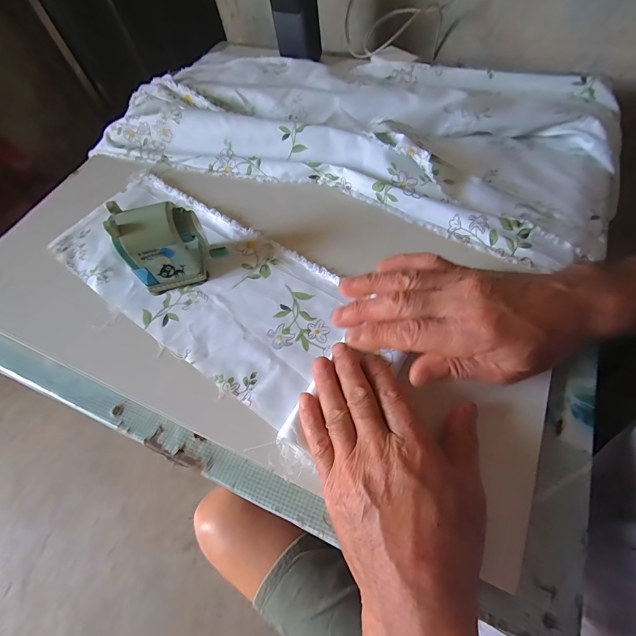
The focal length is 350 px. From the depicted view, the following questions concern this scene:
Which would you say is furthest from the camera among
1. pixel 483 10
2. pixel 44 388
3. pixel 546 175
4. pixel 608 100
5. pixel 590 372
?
pixel 483 10

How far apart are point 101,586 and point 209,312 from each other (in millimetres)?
813

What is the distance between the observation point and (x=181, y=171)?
46.1 centimetres

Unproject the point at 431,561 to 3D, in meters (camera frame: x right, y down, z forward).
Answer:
(0.059, 0.126, 0.183)

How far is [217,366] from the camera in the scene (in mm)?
309

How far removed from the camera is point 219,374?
305mm

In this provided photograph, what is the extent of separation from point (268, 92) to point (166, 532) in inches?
36.28

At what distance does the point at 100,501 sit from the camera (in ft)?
2.92

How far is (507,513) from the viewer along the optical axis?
0.24 metres

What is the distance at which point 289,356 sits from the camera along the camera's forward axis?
307 mm

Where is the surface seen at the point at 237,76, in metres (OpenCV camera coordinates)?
(-0.122, -0.368, 0.537)

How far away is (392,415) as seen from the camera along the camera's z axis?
23.5cm

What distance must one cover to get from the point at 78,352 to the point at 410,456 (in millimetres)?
306

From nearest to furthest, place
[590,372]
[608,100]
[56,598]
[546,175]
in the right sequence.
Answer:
[590,372] → [546,175] → [608,100] → [56,598]

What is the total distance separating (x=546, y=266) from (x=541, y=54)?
477 mm

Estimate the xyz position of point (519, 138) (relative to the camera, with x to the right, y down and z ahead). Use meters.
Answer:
(0.239, -0.213, 0.411)

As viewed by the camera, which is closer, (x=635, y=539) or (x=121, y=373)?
(x=635, y=539)

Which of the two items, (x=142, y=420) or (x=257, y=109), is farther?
(x=257, y=109)

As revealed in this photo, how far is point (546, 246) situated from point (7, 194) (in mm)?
1578

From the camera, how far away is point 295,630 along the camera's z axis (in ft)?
1.18

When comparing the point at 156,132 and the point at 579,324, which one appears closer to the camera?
the point at 579,324

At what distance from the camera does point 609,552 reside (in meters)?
0.25

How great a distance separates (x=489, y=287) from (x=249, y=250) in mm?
241
